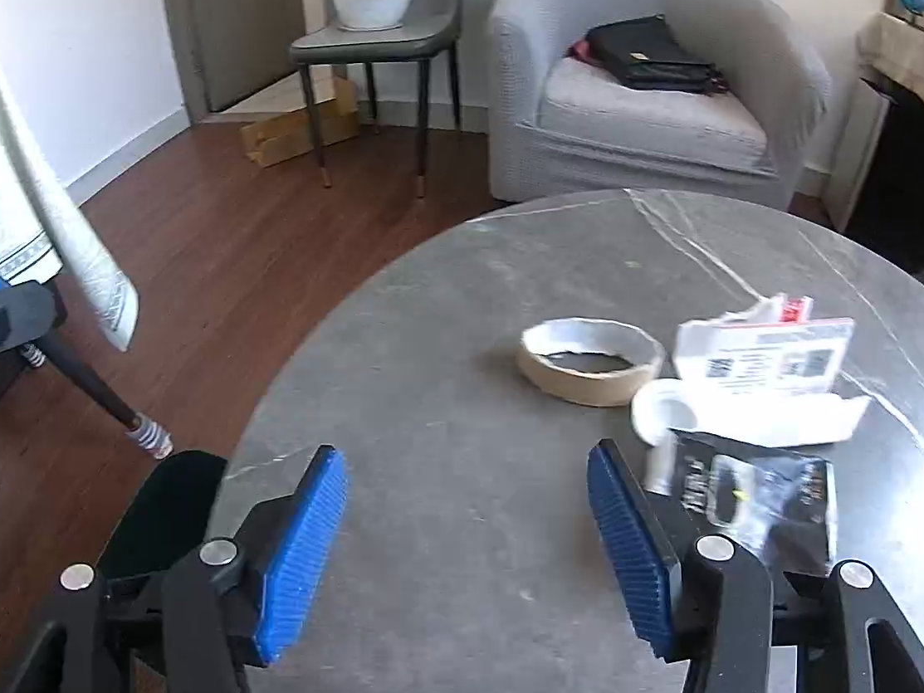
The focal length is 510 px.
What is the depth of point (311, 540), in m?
0.085
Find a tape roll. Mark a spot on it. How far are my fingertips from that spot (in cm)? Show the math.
Where the fingertips would meet: pixel (469, 457), depth ≈ 12.9 cm
Tape roll: pixel (547, 339), depth ≈ 22.0 cm
Forward = object depth - fingertip depth = 22.0 - 12.9 = 9.1 cm
Right of the fingertips ≈ 3.5 cm
Down from the fingertips ≈ -2.7 cm
Total distance = √(forward² + right² + down²) = √(9.1² + 3.5² + (-2.7)²) = 10.1 cm
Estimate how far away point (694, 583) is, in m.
0.065
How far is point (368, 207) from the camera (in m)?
1.327
